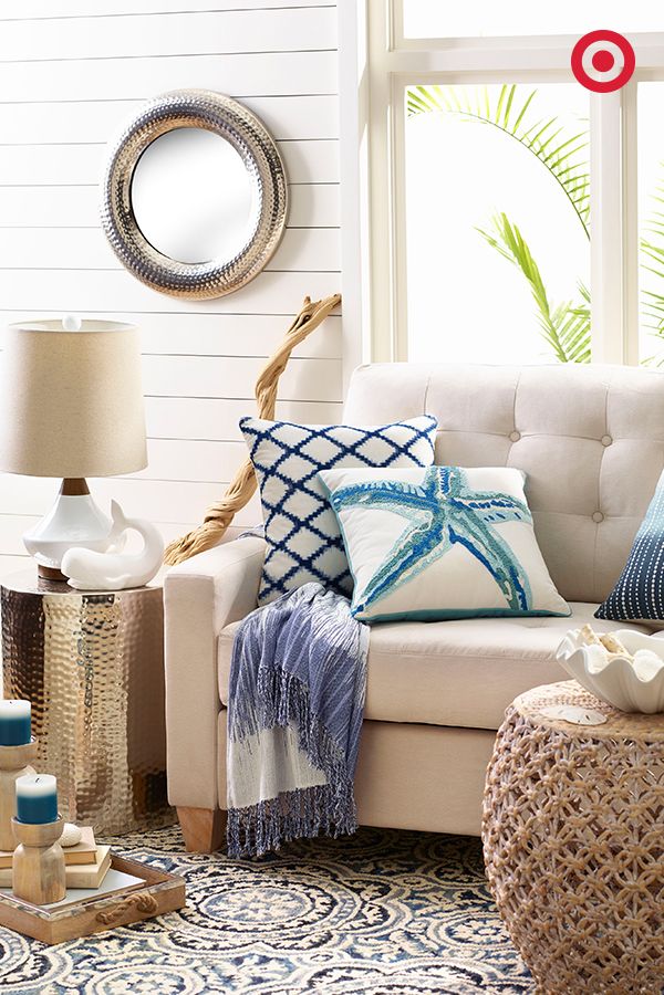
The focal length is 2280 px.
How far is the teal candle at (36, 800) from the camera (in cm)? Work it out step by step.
Endpoints: (36, 774), (36, 825)
Real size ≈ 8.7 cm
Size in pixels = 825 - 774 = 51 px
Distance from the camera = focal length · real size / size in pixels = 2280 · 8.7 / 51 = 388.9 cm
